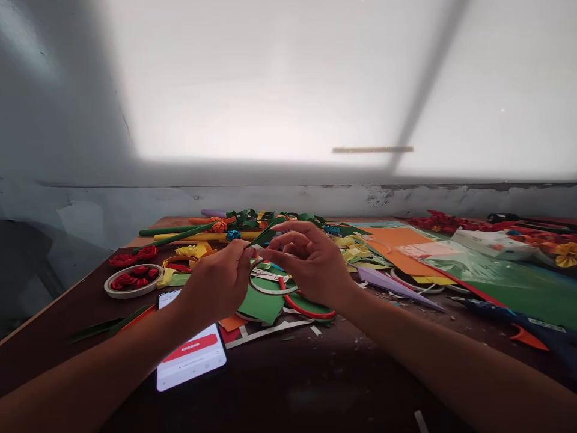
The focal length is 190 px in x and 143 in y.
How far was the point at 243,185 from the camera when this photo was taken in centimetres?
70.2

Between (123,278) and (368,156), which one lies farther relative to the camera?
(368,156)

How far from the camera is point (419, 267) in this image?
1.466 ft

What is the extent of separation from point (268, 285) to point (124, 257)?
306mm

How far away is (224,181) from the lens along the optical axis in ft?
2.209

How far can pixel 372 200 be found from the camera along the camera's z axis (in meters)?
0.869

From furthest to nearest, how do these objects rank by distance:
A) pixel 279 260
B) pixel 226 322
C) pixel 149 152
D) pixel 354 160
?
pixel 354 160 → pixel 149 152 → pixel 226 322 → pixel 279 260

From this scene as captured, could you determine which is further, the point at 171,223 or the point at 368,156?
the point at 368,156

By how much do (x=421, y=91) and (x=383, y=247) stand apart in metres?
0.647

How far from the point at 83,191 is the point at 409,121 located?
1197 mm

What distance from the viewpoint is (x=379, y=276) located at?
0.402 metres

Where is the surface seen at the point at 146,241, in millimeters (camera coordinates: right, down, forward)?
(-399, 93, 479)

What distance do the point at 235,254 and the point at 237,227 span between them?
1.058 ft

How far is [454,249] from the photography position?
574 millimetres

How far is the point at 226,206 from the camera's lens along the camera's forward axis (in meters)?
0.723

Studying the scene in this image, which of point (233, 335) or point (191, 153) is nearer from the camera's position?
point (233, 335)

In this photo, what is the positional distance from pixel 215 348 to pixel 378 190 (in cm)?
85.9

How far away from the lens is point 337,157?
2.344 feet

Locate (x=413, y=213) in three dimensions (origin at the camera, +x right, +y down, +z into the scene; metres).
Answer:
(0.574, -0.018, 0.972)

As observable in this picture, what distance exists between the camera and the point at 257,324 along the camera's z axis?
26.4 cm

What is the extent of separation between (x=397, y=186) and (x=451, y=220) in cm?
24.7

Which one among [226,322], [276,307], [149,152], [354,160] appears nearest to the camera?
[226,322]

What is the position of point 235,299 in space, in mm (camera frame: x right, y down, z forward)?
(-57, 118, 196)
